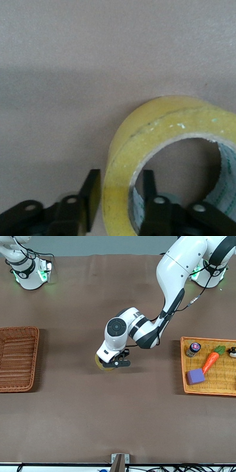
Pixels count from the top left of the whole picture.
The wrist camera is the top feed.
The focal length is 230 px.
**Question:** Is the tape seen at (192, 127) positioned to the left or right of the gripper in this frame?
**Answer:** right

